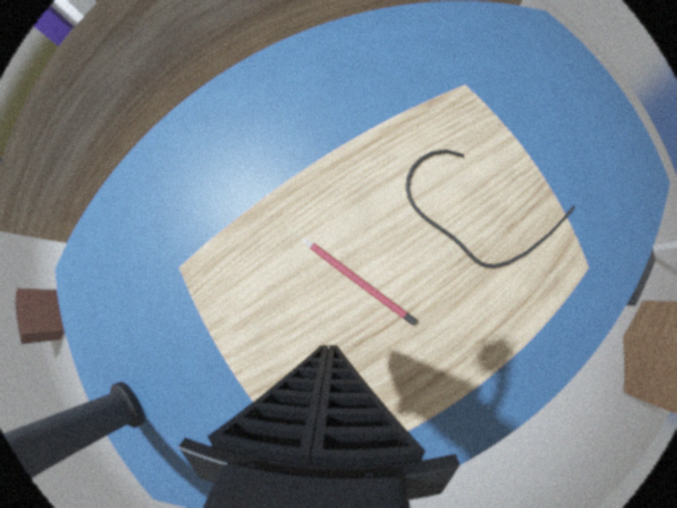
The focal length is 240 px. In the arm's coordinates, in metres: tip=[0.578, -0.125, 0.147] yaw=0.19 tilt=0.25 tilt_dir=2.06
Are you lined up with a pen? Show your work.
Pen: at (361, 282)
Spot straight below the gripper: (342, 326)
Error right in the image ~ 0.020 m
Error up in the image ~ 0.044 m
Image right, in the arm's axes = (cos(yaw), sin(yaw)) = (cos(0.19), sin(0.19)) = (0.982, 0.189)
Image up, in the arm's axes = (-sin(yaw), cos(yaw)) = (-0.189, 0.982)
Move = error right * image right + error up * image up = 0.020 * (0.982, 0.189) + 0.044 * (-0.189, 0.982) = (0.011, 0.047) m
Target = tip + move = (0.578, -0.125) + (0.011, 0.047) = (0.589, -0.078) m
Distance to move = sqrt(0.011**2 + 0.047**2) = 0.048 m
Lined up (within 0.02 m)? 0.048 >= 0.02, so no
